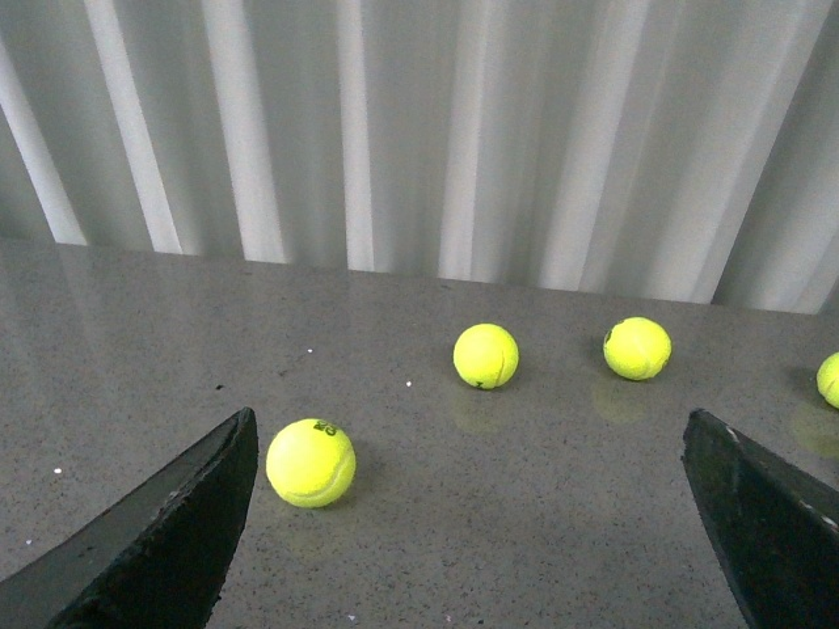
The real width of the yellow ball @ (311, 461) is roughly 6.5 centimetres.
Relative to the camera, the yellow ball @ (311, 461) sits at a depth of 37.3 centimetres.
